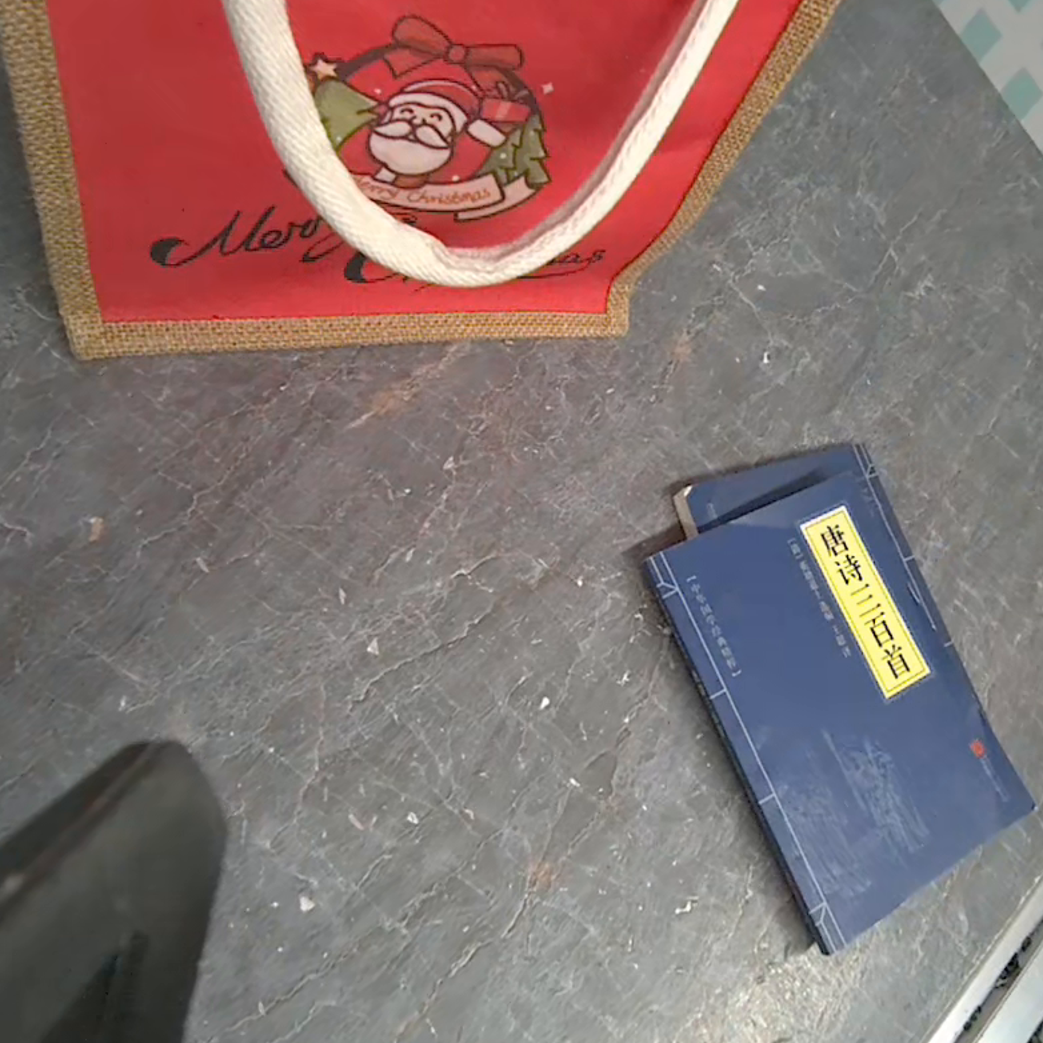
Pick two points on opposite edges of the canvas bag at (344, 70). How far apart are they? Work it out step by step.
Physical span: about 24.0 cm
Opposite edges: (8, 70), (794, 70)
Span in pixels = 794 - 8 = 786 px
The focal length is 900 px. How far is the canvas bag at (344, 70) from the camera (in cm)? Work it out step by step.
Depth = focal length * physical span / span in pixels = 900 * 24.0 / 786 = 27.5 cm
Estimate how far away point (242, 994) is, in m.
0.30
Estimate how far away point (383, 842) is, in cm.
33.5
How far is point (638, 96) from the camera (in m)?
0.29
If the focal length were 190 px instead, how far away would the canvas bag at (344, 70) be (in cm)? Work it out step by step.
Depth = focal length * physical span / span in pixels = 190 * 24.0 / 786 = 5.8 cm
